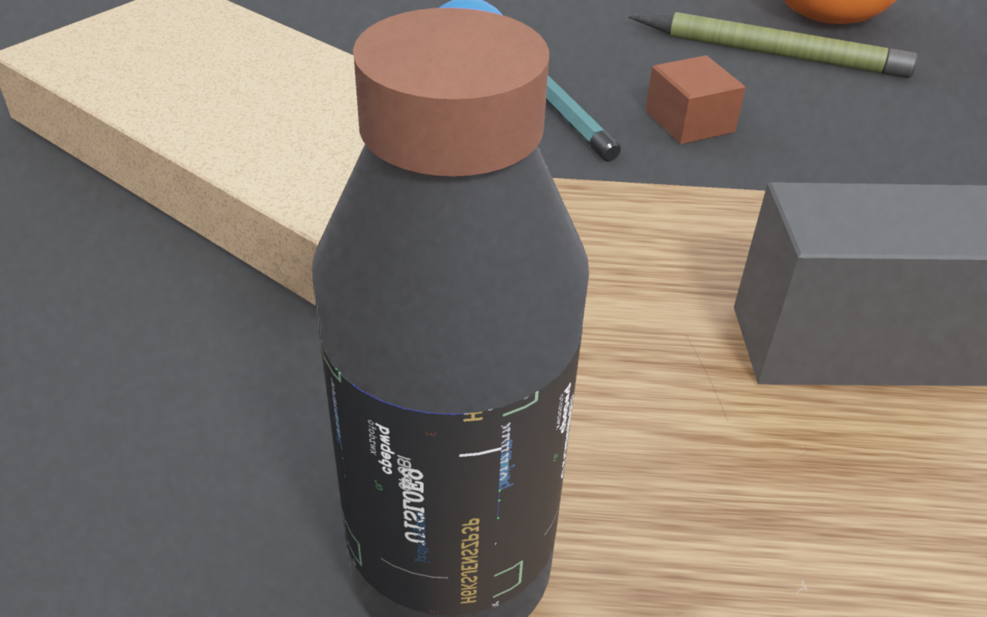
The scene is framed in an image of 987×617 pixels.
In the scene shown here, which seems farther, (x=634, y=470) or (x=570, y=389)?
(x=634, y=470)

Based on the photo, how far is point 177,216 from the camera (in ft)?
1.08

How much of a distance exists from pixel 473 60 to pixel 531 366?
2.05 inches

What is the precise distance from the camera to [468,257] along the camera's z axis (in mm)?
148

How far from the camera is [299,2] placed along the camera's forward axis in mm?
475

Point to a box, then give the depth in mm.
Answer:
(201,120), 330 mm

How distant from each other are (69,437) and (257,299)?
7.3 centimetres

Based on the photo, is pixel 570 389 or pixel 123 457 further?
pixel 123 457

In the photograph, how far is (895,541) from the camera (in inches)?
9.52

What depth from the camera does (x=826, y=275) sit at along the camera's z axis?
0.25m

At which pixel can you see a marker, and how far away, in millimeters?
[784, 43], 439 millimeters

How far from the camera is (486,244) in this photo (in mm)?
148

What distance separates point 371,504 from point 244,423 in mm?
93

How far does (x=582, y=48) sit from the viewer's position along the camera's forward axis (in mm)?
447

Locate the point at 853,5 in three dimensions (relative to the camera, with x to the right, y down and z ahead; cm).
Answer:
(17.1, -14.4, 44.5)

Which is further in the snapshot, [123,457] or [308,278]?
[308,278]

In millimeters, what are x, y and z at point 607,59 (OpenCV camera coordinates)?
(53, -117, 439)

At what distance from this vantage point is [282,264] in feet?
0.99

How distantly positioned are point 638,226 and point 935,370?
11.1 cm
